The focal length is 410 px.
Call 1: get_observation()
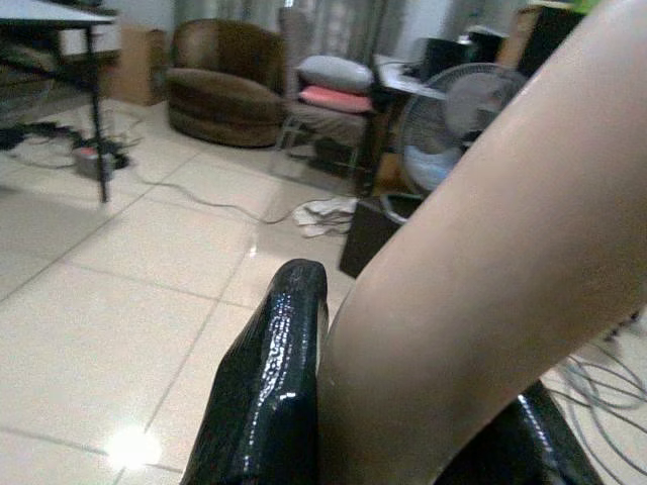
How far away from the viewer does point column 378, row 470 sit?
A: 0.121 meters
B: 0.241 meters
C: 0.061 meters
C
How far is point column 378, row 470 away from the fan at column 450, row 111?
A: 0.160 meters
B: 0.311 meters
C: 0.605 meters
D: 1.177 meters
D
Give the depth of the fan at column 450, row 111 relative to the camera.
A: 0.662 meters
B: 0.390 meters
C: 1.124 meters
C
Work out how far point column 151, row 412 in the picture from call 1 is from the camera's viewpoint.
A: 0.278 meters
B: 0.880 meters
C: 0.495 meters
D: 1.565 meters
B
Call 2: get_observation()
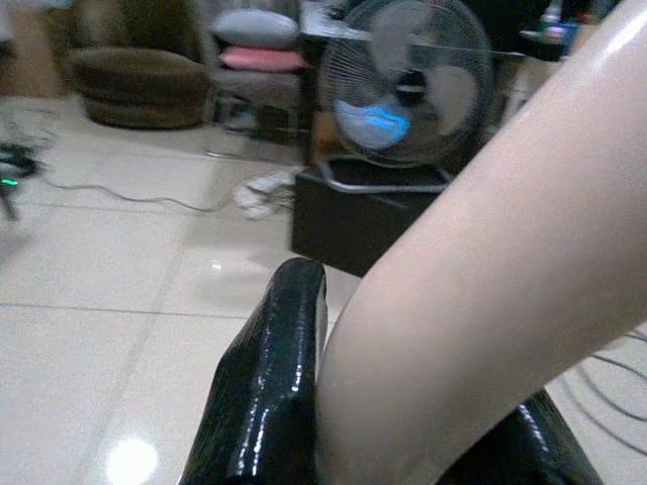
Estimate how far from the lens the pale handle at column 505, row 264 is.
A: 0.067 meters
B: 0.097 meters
A
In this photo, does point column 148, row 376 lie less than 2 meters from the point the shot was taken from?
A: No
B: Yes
B
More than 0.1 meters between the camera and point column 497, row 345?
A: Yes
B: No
B
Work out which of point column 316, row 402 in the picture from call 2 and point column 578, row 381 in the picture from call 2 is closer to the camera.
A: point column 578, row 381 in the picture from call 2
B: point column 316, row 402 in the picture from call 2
B
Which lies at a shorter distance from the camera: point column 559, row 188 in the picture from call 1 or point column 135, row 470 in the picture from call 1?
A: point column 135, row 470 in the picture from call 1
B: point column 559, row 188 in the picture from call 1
B
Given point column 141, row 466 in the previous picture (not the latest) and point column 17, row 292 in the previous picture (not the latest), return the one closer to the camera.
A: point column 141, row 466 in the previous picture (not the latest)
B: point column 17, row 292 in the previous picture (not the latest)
A
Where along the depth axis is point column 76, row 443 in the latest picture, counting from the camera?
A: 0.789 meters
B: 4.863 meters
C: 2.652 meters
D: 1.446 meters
A
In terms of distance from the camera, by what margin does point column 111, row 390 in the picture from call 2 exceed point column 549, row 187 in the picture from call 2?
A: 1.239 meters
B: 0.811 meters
B
